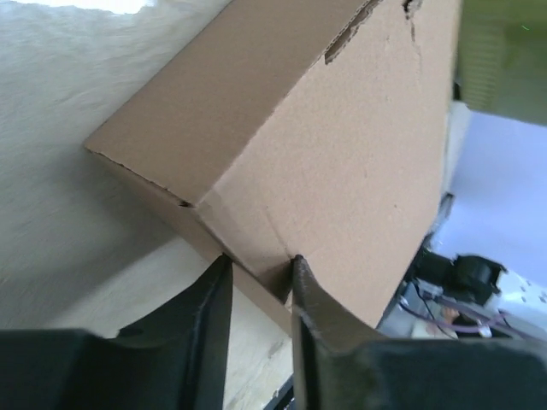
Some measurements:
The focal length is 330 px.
Is the separation between pixel [508, 49] and the camera under 0.19 meters?
Answer:
nope
Looking at this photo, what's the depth of pixel [514, 72]?
Answer:
0.379 meters
Range to pixel [191, 89]?
Answer:
0.113 meters
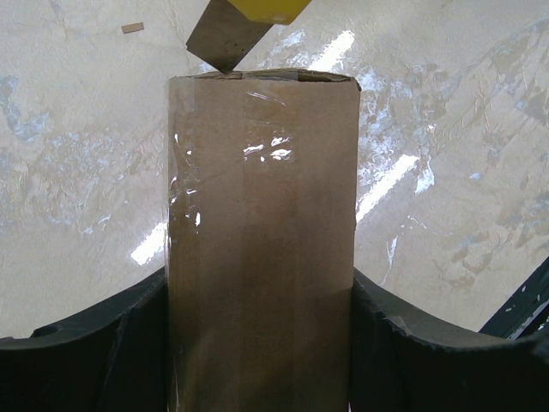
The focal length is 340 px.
Is the separation between pixel [17, 179] and the camera under 0.5 meters?
Answer:
yep
Looking at this photo, what's the depth of pixel [261, 190]?
Answer:
0.103 meters
Range to pixel [364, 256]?
Answer:
0.303 meters
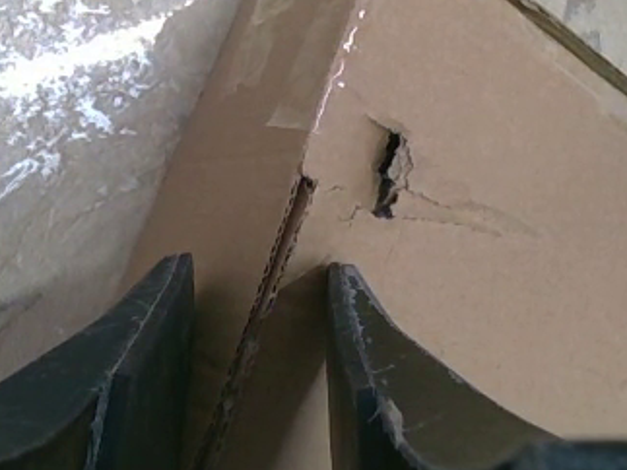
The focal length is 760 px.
Is the separation between pixel [583, 47] and the camera under 0.1 meters?
Answer:
nope
Looking at this photo, what's the depth of pixel [74, 179]?
Answer:
0.181 meters
Range to pixel [620, 67]?
Answer:
0.297 meters
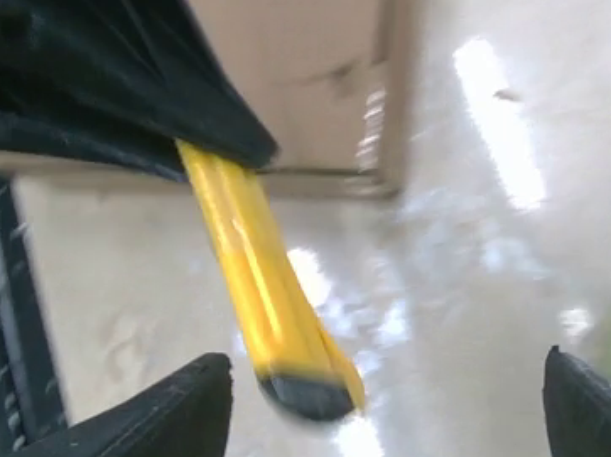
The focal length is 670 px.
Is the separation between pixel [210, 149] and the camera under 0.1 meters?
Answer:
nope
Looking at this photo, what's the depth of pixel [326, 49]?
Answer:
0.391 meters
Range to pixel [71, 105]?
Answer:
0.206 meters
